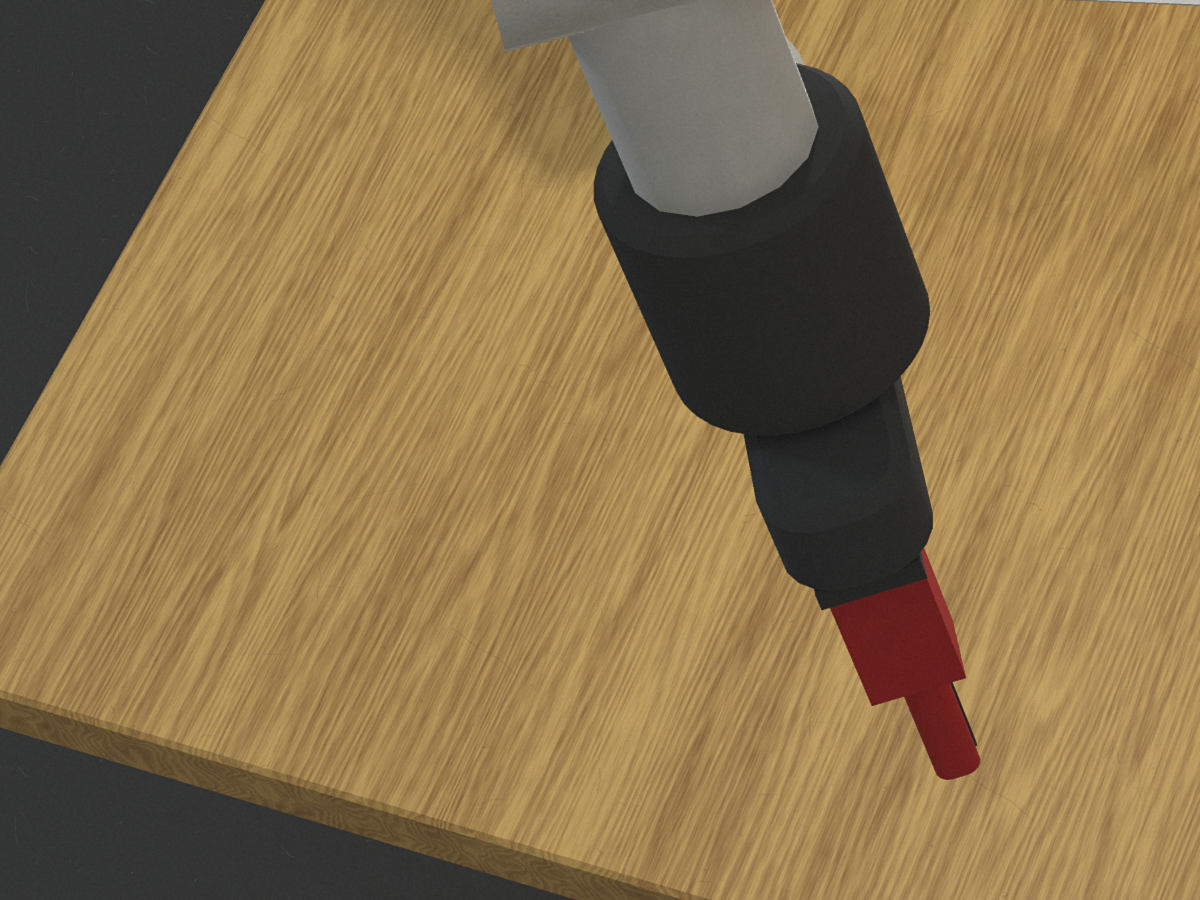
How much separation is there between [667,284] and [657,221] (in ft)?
0.04

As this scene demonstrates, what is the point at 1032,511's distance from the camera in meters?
1.30

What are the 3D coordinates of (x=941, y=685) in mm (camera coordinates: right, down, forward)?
(75, 52, 827)

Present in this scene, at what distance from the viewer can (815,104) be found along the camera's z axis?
770 mm

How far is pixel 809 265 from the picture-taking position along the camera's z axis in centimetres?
75.9

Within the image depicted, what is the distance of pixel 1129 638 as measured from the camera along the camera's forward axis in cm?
126.5

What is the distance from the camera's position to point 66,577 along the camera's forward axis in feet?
4.42

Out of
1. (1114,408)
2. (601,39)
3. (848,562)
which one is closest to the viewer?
(601,39)

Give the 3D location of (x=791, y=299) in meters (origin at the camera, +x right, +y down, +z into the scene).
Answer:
(0.039, -0.031, 0.762)

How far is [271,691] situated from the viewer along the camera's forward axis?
51.42 inches

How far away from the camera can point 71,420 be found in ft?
4.55

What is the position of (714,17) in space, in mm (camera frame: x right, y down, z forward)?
(22, -84, 725)

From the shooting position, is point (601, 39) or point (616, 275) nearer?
point (601, 39)

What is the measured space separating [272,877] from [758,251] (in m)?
1.43

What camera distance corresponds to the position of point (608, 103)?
74.5 centimetres

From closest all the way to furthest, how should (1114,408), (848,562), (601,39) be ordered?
(601,39) < (848,562) < (1114,408)

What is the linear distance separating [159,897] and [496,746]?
898mm

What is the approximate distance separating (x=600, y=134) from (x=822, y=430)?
64.8cm

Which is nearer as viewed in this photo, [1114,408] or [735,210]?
[735,210]

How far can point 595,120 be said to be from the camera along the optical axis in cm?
143.0

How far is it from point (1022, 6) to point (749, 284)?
69.7 centimetres

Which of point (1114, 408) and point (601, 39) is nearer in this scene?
point (601, 39)
